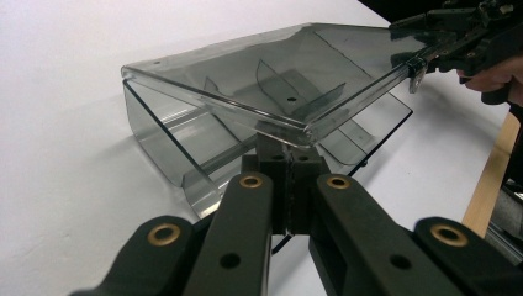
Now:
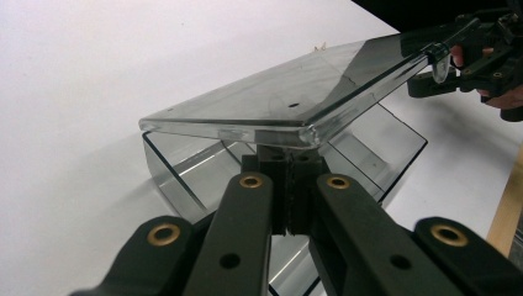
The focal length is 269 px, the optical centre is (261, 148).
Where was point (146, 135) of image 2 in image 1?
[126, 82]
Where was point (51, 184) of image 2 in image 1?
[22, 134]
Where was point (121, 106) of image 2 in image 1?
[102, 65]
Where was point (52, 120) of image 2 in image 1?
[26, 73]
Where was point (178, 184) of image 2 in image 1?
[159, 131]
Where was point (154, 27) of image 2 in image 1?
out of view
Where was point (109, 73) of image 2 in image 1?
[90, 32]
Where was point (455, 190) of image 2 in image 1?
[438, 164]
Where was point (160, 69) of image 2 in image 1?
[145, 33]
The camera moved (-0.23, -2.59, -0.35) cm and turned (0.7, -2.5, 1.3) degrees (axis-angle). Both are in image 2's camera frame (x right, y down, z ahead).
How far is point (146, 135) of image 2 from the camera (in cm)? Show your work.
Match in image 1: (126, 82)
Lens distortion: small
Corrected for the turn = (126, 82) rotated by (-0.7, 2.5, -1.3) degrees = (139, 90)
Disparity in y = 90 − 135 = -45 px
Pixels from centre = 90 − 148 = -58 px
Depth = (focal length × move down − pixels from centre × move ahead) ÷ disparity = (269 × (-2.59) − (-58) × (-0.35)) ÷ (-45) = (-696.71 − 20.3) ÷ (-45) = -717.01 ÷ (-45) = 15.9 cm
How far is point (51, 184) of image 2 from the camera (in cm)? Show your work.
Match in image 1: (22, 134)
Lens distortion: small
Corrected for the turn = (22, 134) rotated by (-0.7, 2.5, -1.3) degrees = (42, 143)
Disparity in y = 143 − 184 = -41 px
Pixels from centre = 143 − 148 = -5 px
Depth = (focal length × move down − pixels from centre × move ahead) ÷ disparity = (269 × (-2.59) − (-5) × (-0.35)) ÷ (-41) = (-696.71 − 1.75) ÷ (-41) = -698.46 ÷ (-41) = 17.0 cm
